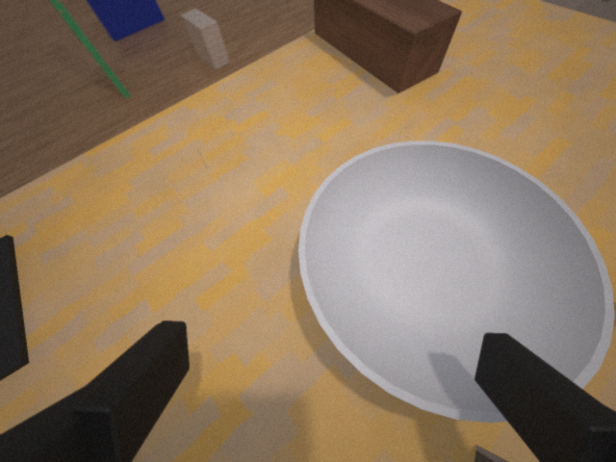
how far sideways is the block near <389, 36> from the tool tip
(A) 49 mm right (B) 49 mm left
A
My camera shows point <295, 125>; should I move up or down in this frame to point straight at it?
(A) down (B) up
B
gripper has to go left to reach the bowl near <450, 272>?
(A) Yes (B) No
B
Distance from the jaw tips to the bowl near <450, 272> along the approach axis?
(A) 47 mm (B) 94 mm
A
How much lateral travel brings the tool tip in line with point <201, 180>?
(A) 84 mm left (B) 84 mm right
A
